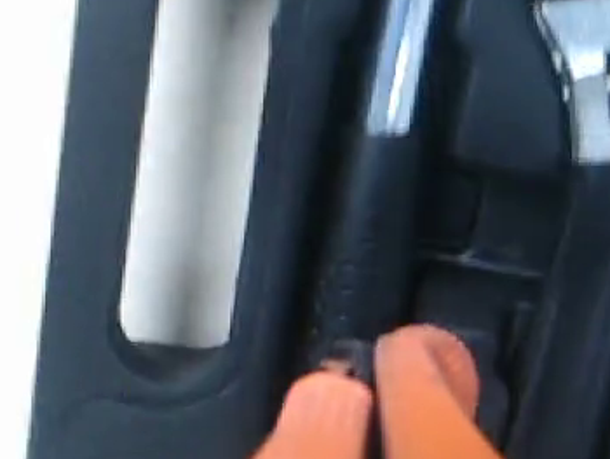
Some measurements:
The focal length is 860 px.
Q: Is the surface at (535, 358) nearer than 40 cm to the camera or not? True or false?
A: true
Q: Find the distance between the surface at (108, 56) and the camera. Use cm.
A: Looks like 15.9 cm.
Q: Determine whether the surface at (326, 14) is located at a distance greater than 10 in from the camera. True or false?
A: false
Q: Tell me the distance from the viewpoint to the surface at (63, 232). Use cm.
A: It's 16.8 cm away.
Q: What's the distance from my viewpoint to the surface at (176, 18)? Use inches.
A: Close to 7.0 in.
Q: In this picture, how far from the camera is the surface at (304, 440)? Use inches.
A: It's roughly 3.5 in from the lens.
